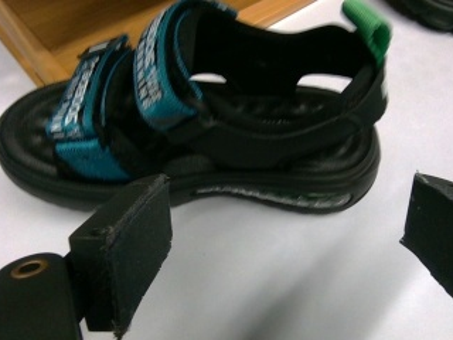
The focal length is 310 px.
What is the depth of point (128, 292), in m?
0.069
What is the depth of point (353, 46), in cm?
12.9
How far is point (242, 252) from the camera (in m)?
0.159
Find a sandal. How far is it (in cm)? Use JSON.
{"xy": [262, 138], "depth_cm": 12.1}
